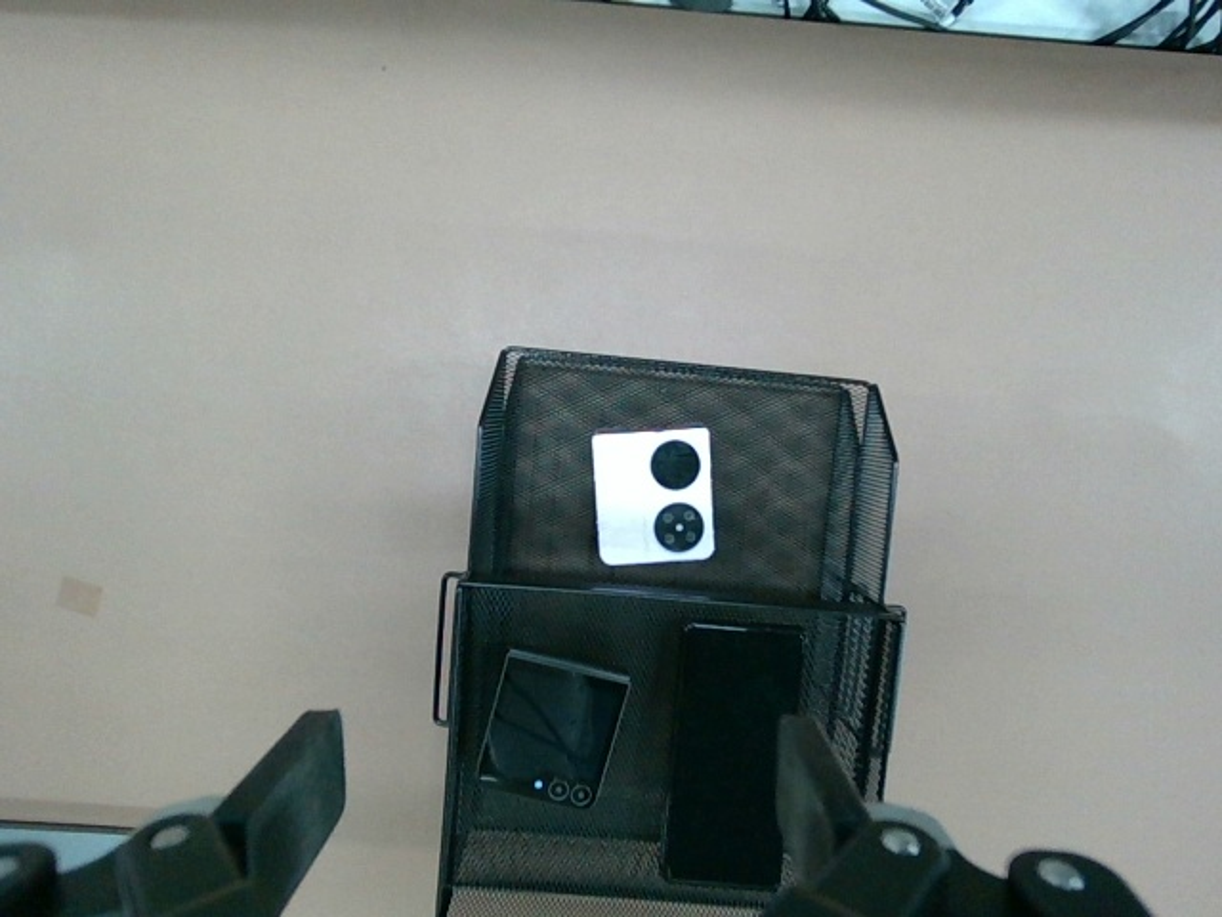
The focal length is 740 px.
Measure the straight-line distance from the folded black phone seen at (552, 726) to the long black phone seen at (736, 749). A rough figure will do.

Around 12 centimeters

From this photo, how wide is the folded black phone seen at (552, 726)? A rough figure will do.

Around 7 centimeters

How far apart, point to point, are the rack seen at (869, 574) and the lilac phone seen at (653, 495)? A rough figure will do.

Around 14 centimeters

